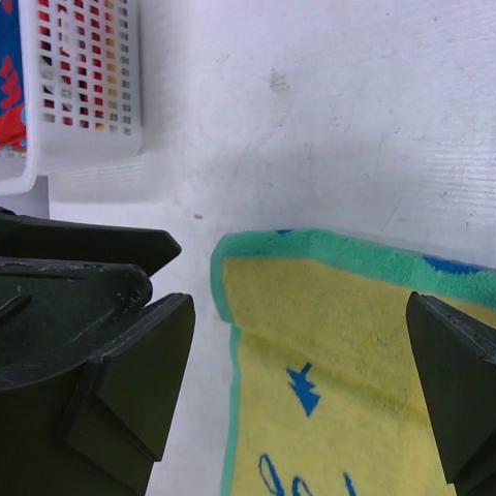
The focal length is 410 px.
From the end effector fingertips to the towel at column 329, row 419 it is 5 in.
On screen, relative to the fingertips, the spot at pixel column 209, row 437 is lower.
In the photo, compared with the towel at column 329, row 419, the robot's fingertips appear higher.
